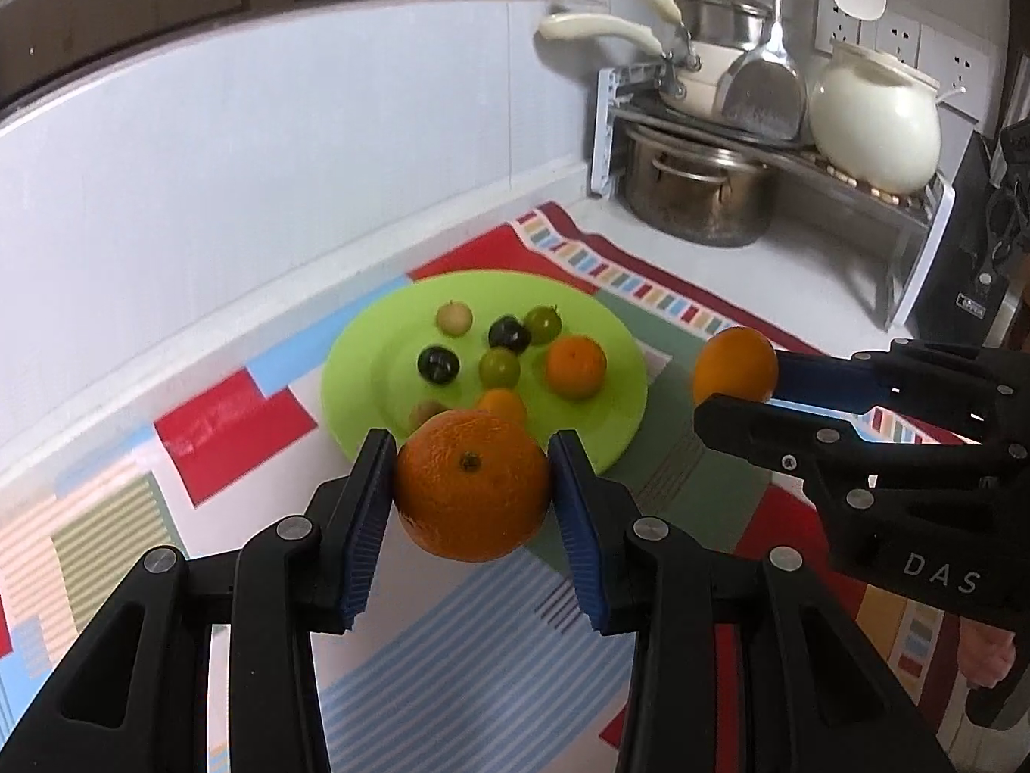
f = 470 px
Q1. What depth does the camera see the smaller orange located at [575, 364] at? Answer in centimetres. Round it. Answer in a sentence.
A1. The distance from the camera to the smaller orange located at [575, 364] is 28 cm.

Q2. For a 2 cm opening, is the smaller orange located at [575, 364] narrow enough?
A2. no

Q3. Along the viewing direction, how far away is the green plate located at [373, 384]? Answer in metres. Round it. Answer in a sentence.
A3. Seen from the camera, the green plate located at [373, 384] lies at a depth of 0.31 m.

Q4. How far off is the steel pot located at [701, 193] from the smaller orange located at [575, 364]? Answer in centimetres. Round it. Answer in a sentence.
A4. Between the smaller orange located at [575, 364] and the steel pot located at [701, 193], the distance is 27 cm.

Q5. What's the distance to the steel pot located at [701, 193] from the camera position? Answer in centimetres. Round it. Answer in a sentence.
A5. The estimated depth of the steel pot located at [701, 193] from the camera is 42 cm.

